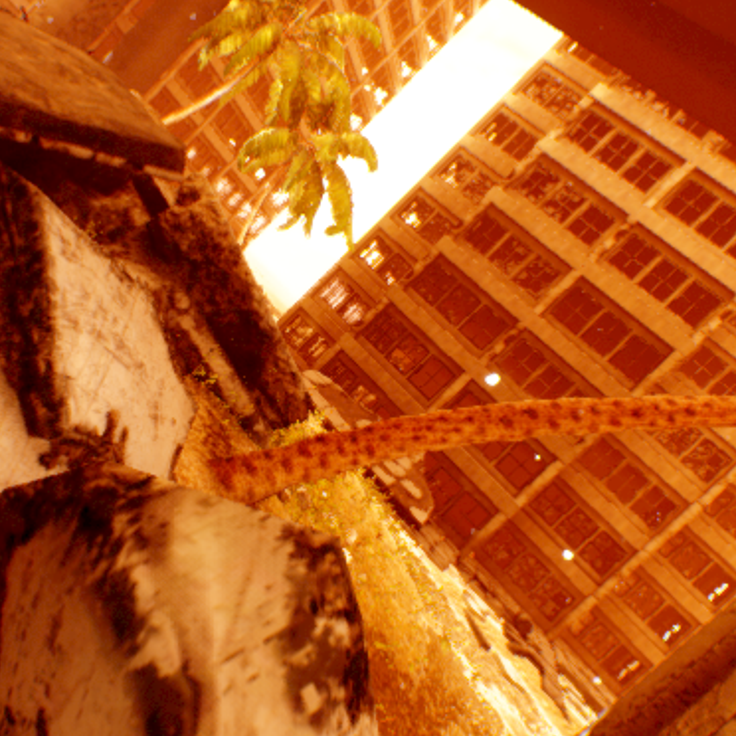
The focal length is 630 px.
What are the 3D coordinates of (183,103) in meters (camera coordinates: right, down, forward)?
(-11.68, -16.46, 38.38)

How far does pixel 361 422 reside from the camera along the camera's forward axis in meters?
24.7

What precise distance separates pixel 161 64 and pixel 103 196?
1594 centimetres

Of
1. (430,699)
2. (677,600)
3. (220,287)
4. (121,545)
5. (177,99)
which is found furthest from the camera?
(177,99)

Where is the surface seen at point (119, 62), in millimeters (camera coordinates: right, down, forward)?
(-8416, -10282, 20442)

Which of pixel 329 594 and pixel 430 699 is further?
pixel 430 699

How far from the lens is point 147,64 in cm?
2086

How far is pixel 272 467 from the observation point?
5.96 meters

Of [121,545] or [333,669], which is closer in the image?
[121,545]

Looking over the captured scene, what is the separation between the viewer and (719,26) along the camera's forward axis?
18231 mm

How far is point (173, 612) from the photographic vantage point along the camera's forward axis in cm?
151

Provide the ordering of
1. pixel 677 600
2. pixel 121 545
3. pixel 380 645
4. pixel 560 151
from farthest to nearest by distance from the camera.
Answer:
pixel 677 600, pixel 560 151, pixel 380 645, pixel 121 545

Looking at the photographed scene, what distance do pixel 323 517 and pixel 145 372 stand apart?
315 inches

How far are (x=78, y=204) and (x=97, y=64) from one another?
162 centimetres

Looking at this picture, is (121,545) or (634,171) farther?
(634,171)

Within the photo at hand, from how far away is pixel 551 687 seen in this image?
2032 cm

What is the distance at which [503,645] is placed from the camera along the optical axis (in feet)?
66.0

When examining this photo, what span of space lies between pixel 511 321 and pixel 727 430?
10.9m

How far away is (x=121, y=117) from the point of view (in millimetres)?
5961

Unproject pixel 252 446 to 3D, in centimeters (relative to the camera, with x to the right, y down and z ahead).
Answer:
(-146, 96, 764)

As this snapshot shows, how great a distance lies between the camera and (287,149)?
76.3ft

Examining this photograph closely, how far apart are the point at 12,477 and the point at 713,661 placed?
51.7ft

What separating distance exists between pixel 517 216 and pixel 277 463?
24.2 meters
